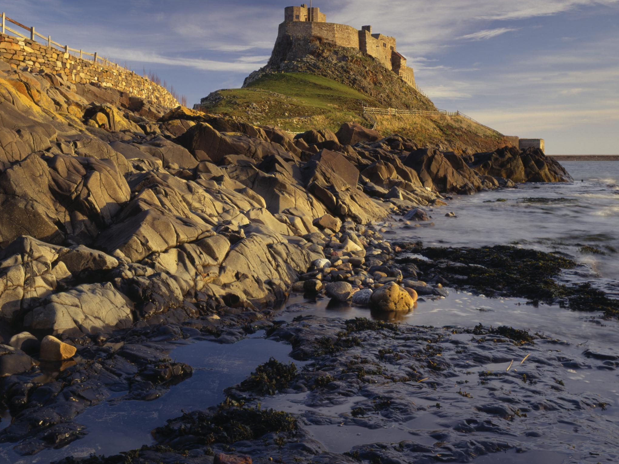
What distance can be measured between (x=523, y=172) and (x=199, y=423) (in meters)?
61.9

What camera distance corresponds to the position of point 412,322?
34.7ft

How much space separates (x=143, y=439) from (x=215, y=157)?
18.3 meters

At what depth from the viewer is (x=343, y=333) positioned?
31.1 ft

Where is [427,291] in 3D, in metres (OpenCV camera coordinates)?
(2.97, 1.50, 12.68)

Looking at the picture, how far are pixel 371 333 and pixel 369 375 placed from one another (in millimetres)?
2150

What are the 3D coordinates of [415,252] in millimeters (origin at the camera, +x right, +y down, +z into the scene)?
(3709, 706, 17587)

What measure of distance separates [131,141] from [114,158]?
589 centimetres

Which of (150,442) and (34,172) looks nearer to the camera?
(150,442)

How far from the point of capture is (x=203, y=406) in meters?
6.59

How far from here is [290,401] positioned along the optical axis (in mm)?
6775

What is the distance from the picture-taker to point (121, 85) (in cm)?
4303

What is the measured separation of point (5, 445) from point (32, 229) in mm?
6390

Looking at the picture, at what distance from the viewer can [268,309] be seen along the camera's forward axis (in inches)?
438

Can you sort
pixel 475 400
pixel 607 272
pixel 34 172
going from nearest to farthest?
1. pixel 475 400
2. pixel 34 172
3. pixel 607 272

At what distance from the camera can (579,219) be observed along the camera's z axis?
27.7 m

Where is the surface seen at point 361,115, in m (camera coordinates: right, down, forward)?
(7.70, -17.12, 74.03)

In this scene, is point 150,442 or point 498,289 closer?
point 150,442

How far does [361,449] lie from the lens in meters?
5.53

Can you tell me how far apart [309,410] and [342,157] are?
21.4 metres

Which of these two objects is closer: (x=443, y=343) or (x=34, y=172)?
(x=443, y=343)

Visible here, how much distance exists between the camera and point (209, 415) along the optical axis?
20.4 ft

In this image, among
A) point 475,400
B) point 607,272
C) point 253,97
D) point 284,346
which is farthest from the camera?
point 253,97
